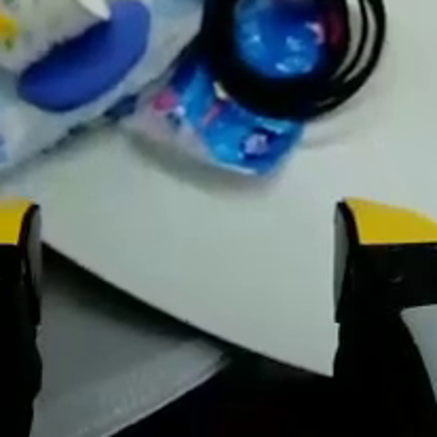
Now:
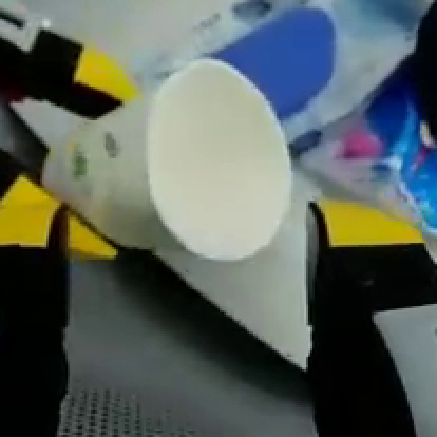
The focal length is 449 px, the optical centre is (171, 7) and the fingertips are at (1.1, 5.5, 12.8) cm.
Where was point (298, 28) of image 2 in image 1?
[120, 16]
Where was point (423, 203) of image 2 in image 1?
[219, 146]
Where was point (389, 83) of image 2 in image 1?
[188, 51]
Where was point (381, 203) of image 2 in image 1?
[178, 148]
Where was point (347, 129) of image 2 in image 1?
[156, 93]
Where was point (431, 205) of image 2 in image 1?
[228, 147]
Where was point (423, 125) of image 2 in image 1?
[216, 83]
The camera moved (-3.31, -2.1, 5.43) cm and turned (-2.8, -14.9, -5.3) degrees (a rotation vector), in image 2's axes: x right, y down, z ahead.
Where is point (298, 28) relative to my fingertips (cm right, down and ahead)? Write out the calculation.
Same point in image 1: (120, 16)
Lens distortion: too large to triangulate
Estimated depth ≈ 27.5 cm
Right of the camera ≈ 8.0 cm
Down from the camera ≈ 1.3 cm
From the fingertips = (right, down, depth) − fingertips = (8.0, 1.3, 27.5) − (1.1, 5.5, 12.8) = (6.9, -4.2, 14.7) cm
Between the fingers? no
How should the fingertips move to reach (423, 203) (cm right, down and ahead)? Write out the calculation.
Same point in image 1: (219, 146)
Lens distortion: too large to triangulate
Estimated depth ≈ 15.9 cm
Right of the camera ≈ 10.9 cm
Down from the camera ≈ 8.5 cm
From the fingertips = (right, down, depth) − fingertips = (10.9, 8.5, 15.9) − (1.1, 5.5, 12.8) = (9.8, 3.0, 3.1) cm
Between the fingers? no
